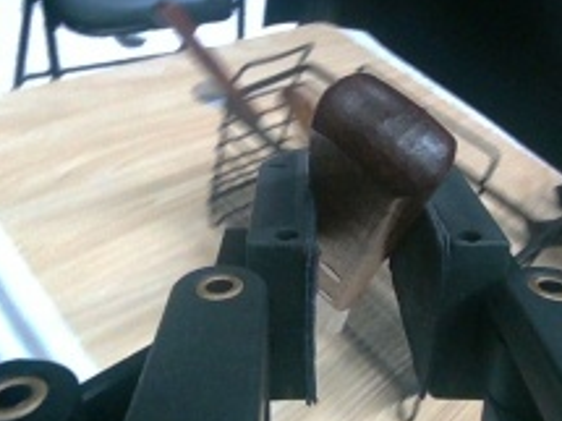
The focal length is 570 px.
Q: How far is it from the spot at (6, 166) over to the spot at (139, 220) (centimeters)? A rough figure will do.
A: 12
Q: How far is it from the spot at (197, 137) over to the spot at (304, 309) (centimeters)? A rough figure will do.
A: 46
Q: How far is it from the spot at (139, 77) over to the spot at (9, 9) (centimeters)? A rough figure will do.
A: 162
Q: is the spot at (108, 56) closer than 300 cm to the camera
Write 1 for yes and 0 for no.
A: 1
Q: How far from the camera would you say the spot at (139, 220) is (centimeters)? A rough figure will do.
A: 44
